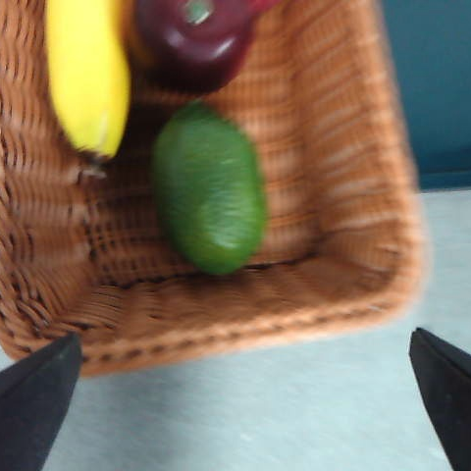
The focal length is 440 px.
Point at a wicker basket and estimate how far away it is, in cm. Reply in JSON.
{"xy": [347, 276], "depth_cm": 22.9}
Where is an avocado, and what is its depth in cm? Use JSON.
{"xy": [210, 189], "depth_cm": 20.4}
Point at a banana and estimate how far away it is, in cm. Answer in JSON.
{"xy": [86, 72], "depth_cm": 20.9}
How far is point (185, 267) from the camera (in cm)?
24.6
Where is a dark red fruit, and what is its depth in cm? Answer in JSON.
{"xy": [194, 40], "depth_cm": 20.6}
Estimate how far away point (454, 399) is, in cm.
9.9
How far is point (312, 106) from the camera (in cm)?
25.7
